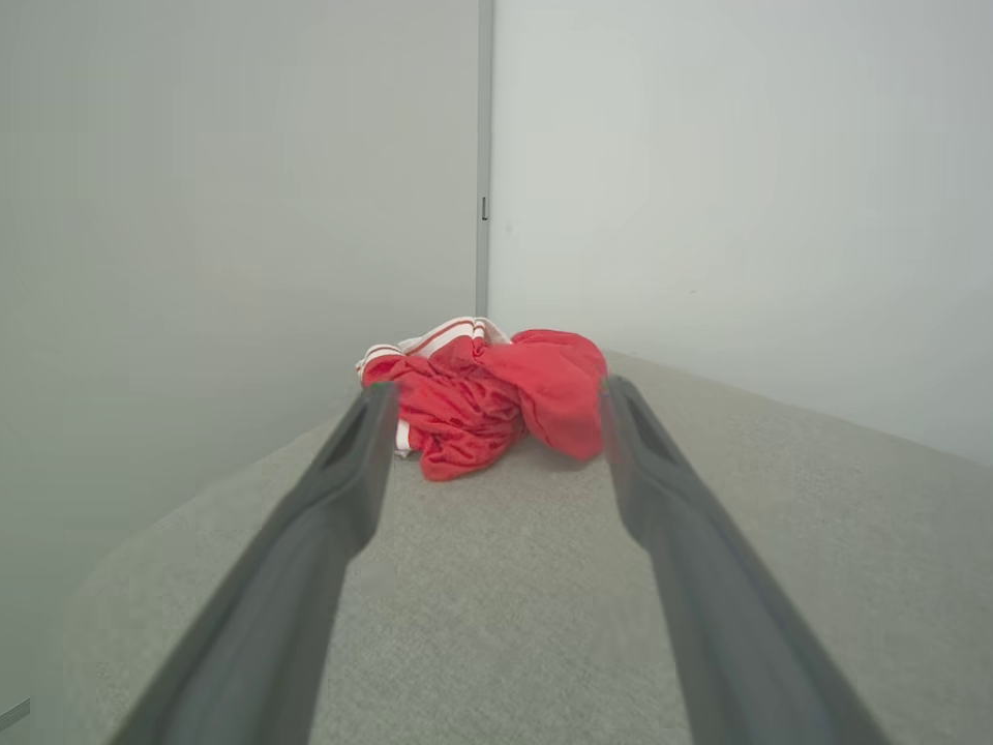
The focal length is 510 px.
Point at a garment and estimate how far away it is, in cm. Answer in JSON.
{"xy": [491, 386], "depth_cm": 34.1}
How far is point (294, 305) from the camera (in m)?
0.577
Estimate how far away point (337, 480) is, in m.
0.080
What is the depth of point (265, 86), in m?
0.481
